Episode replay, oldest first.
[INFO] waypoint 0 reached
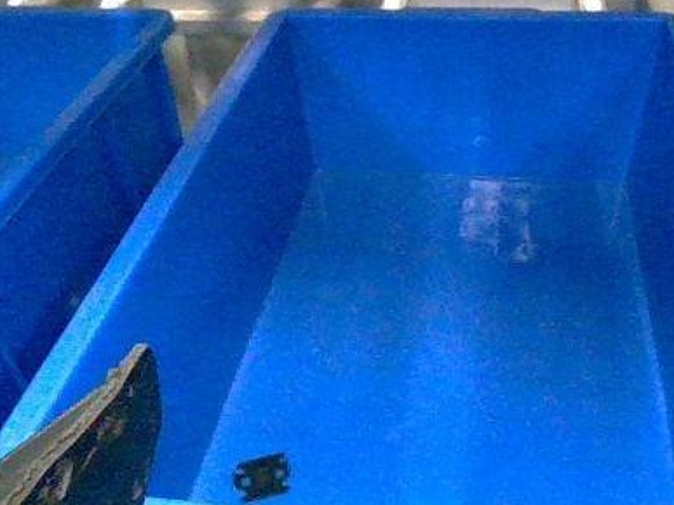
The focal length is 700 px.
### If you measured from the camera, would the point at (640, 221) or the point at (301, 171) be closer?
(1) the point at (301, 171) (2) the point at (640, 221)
(2) the point at (640, 221)

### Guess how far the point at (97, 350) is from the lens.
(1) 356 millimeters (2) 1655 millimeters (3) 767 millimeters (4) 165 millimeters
(1) 356 millimeters

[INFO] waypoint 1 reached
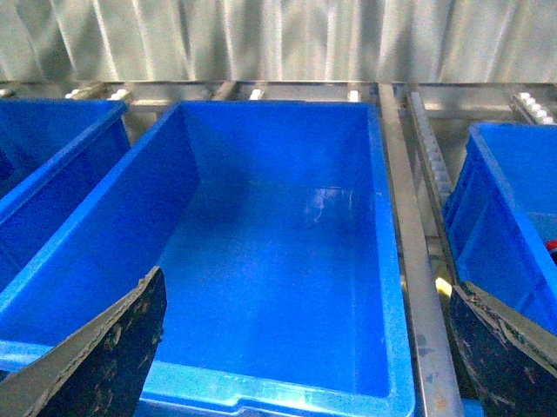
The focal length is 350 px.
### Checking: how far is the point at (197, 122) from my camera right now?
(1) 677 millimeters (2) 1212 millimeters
(1) 677 millimeters

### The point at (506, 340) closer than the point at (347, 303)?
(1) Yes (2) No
(1) Yes

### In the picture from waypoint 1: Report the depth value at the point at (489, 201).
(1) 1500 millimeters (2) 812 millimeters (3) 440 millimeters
(3) 440 millimeters

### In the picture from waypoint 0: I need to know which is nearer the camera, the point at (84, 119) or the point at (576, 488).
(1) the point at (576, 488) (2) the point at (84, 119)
(1) the point at (576, 488)

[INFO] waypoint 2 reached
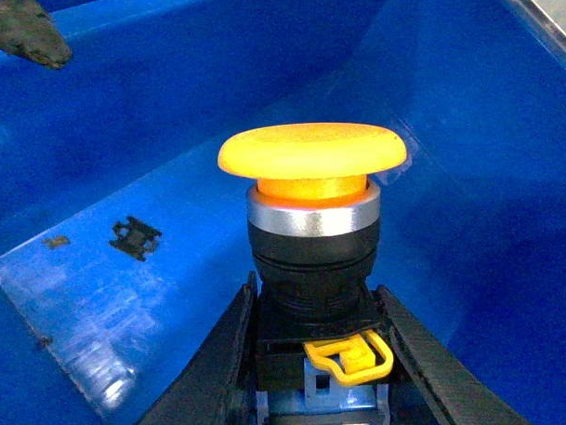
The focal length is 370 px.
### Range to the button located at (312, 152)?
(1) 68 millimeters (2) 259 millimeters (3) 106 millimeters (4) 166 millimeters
(1) 68 millimeters

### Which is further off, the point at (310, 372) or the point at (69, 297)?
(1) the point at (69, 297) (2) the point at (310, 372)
(1) the point at (69, 297)

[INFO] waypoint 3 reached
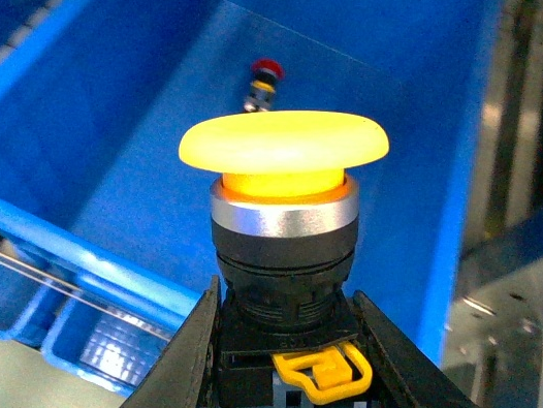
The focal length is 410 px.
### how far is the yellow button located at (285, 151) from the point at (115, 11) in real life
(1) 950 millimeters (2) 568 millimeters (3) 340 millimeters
(3) 340 millimeters

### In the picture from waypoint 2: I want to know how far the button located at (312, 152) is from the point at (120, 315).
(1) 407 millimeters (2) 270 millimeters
(2) 270 millimeters

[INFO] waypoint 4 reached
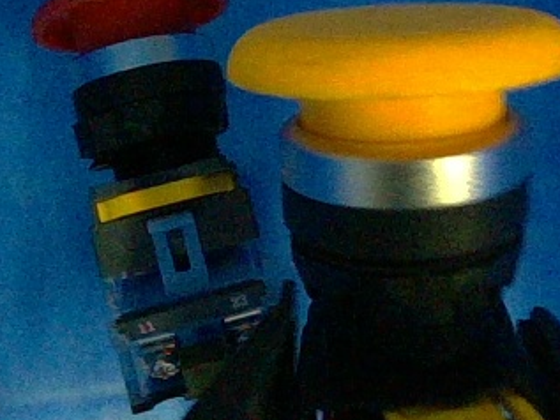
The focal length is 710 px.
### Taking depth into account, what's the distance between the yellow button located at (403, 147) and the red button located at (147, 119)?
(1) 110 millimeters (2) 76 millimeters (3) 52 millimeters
(2) 76 millimeters

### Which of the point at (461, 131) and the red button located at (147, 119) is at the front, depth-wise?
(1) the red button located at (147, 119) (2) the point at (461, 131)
(2) the point at (461, 131)

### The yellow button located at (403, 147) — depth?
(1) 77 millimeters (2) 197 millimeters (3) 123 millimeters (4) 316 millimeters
(1) 77 millimeters

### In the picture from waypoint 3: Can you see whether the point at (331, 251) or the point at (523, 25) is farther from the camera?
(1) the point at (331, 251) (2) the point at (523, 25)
(2) the point at (523, 25)

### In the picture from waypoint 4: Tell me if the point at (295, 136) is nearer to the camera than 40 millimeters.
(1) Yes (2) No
(2) No

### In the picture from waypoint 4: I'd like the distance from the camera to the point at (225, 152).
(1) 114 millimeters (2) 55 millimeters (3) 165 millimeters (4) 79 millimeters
(3) 165 millimeters

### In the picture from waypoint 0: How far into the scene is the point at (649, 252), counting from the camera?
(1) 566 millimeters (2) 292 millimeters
(1) 566 millimeters

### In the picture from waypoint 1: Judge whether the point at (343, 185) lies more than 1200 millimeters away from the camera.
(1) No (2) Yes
(1) No

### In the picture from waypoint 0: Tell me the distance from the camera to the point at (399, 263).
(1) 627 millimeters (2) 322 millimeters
(1) 627 millimeters

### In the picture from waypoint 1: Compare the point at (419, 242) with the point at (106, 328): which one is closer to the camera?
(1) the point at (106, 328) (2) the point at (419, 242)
(1) the point at (106, 328)

